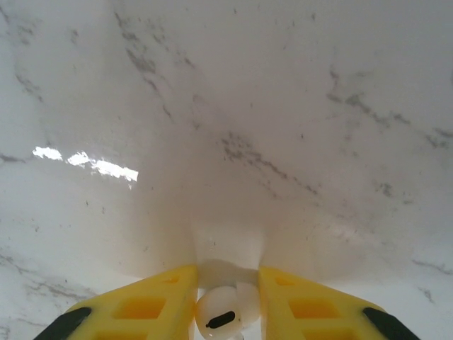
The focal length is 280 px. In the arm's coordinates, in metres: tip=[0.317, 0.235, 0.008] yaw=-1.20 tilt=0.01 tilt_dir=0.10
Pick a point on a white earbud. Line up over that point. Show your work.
White earbud: at (221, 314)
Spot straight below the gripper: (227, 278)
Error right in the picture ≈ -0.002 m
Error up in the picture ≈ -0.002 m
Picture right, in the arm's axes = (cos(yaw), sin(yaw)) = (cos(-1.20), sin(-1.20)) = (0.362, -0.932)
Picture up, in the arm's axes = (-sin(yaw), cos(yaw)) = (0.932, 0.362)
Move = error right × picture right + error up × picture up = -0.002 × (0.362, -0.932) + (-0.002) × (0.932, 0.362) = (-0.003, 0.001) m
New position = tip + move = (0.317, 0.235) + (-0.003, 0.001) = (0.314, 0.236) m
Distance to move = √((-0.003)² + 0.001²) = 0.003 m
Already lined up (within 0.02 m)? 0.003 < 0.02, so yes
